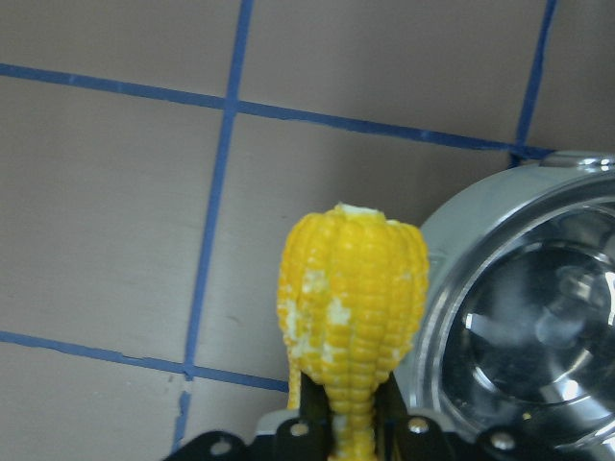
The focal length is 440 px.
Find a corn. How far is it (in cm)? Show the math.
Location: (353, 283)
Opposite edges: (331, 408), (364, 208)
Size in the image = sqrt((364 - 331)^2 + (408 - 208)^2) = 203 px
Actual size ≈ 6.3 cm
Depth = focal length * actual size / size in the image = 440 * 6.3 / 203 = 13.7 cm
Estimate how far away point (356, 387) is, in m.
0.134
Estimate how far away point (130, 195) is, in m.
0.358
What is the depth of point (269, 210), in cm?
35.7
